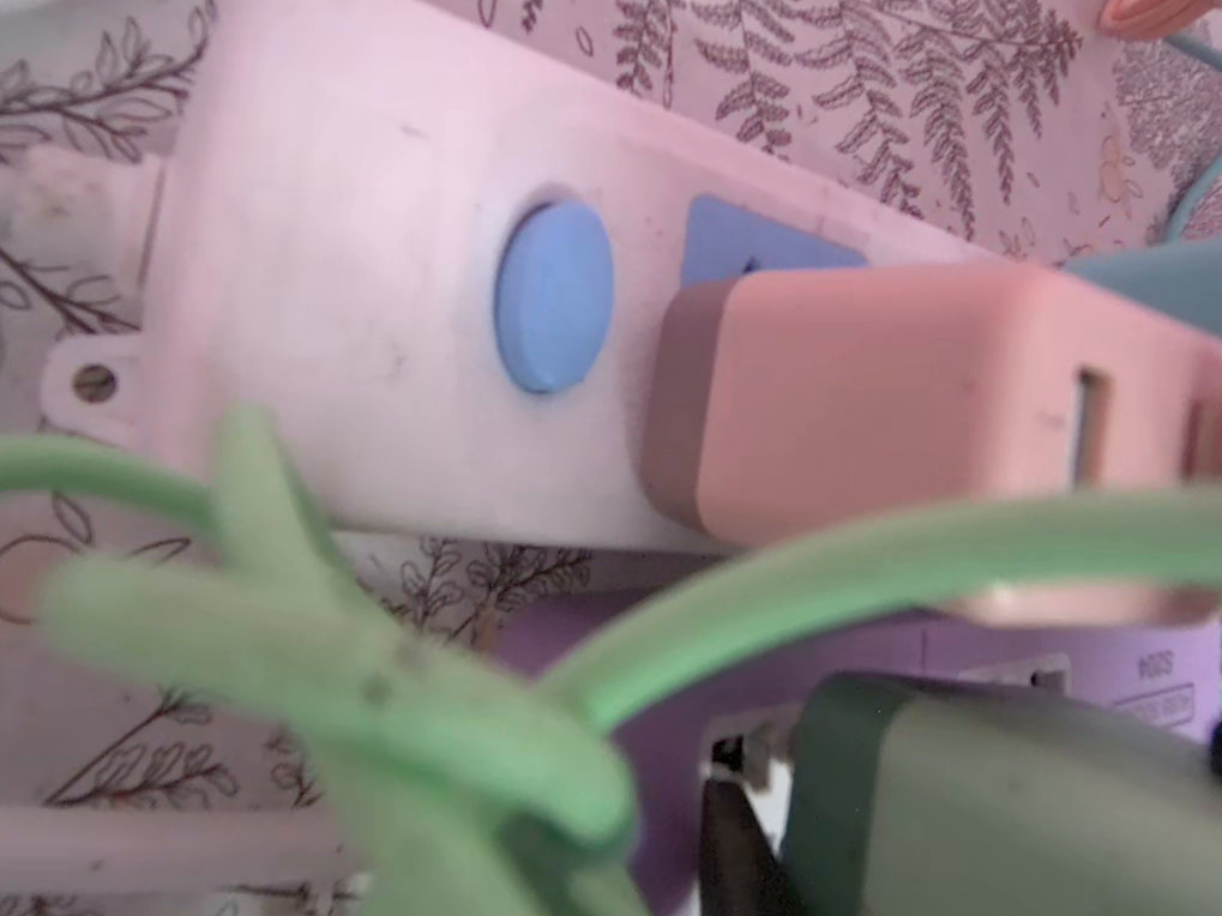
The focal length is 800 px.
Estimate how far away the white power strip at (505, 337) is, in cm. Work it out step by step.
Real span ≈ 5.0 cm
Edge pixels: (422, 531), (614, 88)
Span in pixels = √((614 − 422)² + (531 − 88)²) = 483 px
Distance = focal length × real span ÷ span in pixels = 800 × 5.0 ÷ 483 = 8.3 cm
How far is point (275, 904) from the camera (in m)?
0.099
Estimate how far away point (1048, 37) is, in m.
0.198
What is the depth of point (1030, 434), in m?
0.058
